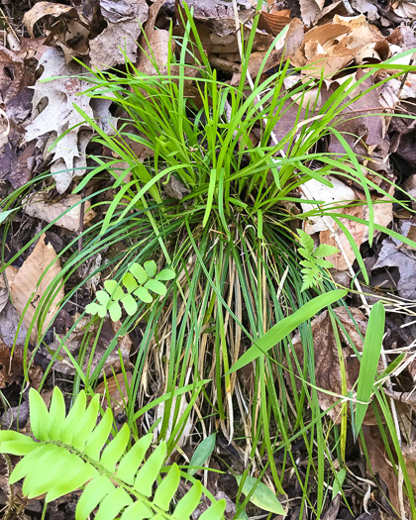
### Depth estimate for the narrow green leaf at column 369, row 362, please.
~0.41m.

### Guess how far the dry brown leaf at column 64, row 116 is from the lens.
~0.60m.

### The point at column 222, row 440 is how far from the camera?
~0.55m.

